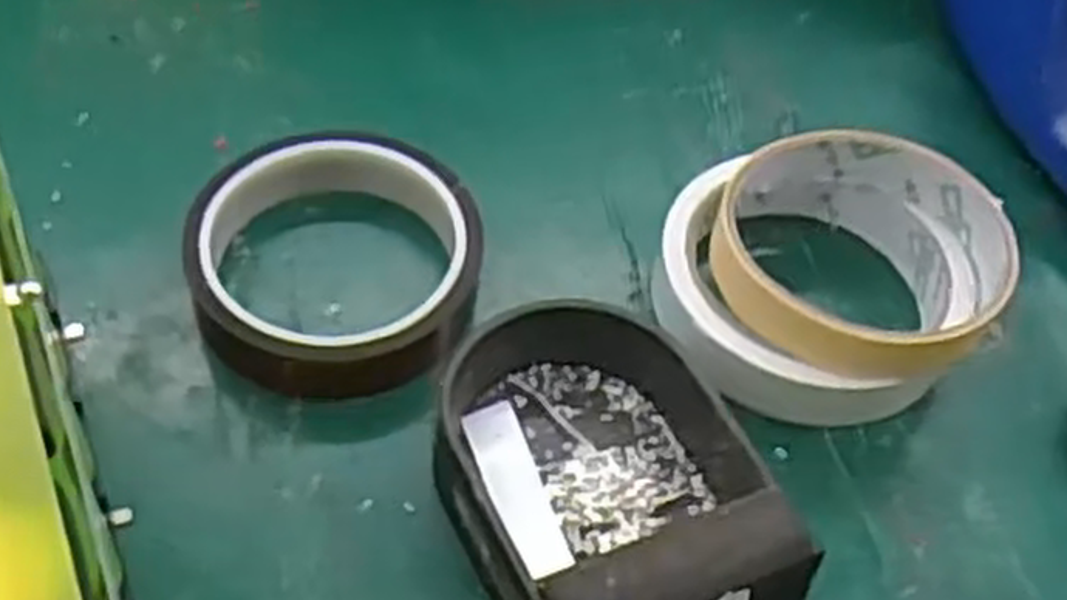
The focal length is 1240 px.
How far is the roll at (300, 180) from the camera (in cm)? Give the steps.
Edges: (181, 255), (483, 255)
Actual size ≈ 9.5 cm
Size in the image = 483 - 181 = 302 px
Distance = focal length · actual size / size in the image = 1240 · 9.5 / 302 = 39.0 cm
